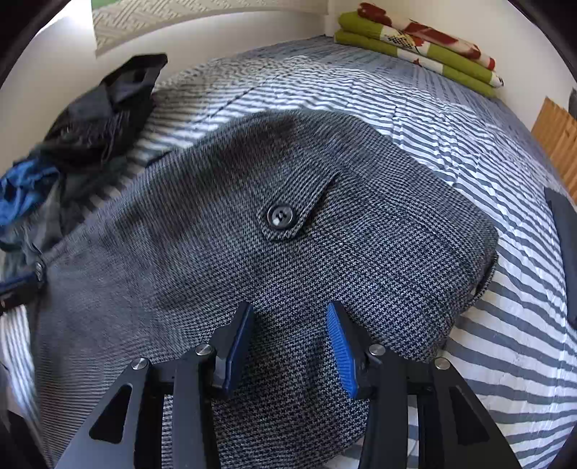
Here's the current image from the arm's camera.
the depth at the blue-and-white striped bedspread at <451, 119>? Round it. 26 cm
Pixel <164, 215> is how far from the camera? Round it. 13 cm
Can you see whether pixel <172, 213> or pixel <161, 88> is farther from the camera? pixel <161, 88>
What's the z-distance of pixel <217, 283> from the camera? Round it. 13 cm
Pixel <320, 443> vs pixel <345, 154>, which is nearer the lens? pixel <320, 443>
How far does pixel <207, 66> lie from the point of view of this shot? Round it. 46 cm
